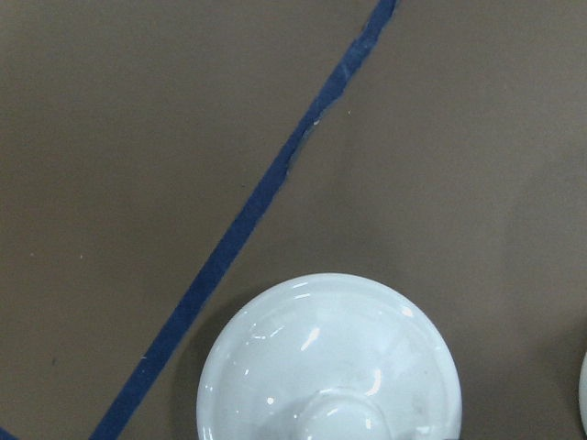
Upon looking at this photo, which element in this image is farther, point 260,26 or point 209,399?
point 260,26

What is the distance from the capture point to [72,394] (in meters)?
0.182

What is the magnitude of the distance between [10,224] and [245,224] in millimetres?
103

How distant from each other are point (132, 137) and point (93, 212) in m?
0.037

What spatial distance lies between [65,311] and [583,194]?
0.236 metres

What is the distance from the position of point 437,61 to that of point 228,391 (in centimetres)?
17.1

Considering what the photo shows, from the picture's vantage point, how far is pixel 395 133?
0.629ft

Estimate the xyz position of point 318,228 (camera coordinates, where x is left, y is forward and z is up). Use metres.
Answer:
(-0.011, 0.188, -0.003)

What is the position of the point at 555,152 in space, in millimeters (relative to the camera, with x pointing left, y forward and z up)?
(-119, 194, 32)

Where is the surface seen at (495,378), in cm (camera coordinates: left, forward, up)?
(-8.8, 18.5, -6.8)

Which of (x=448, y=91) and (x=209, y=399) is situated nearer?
(x=209, y=399)

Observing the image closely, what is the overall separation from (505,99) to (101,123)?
18.3 cm

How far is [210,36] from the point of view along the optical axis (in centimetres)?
19.3

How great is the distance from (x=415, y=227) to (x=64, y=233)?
0.155 m

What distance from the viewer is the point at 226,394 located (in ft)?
0.567

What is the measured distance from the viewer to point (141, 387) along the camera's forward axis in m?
0.183

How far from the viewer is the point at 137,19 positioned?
7.58 inches

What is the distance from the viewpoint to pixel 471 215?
19.0cm

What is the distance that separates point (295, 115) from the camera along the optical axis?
0.627 feet

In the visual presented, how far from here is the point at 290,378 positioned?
0.174 metres
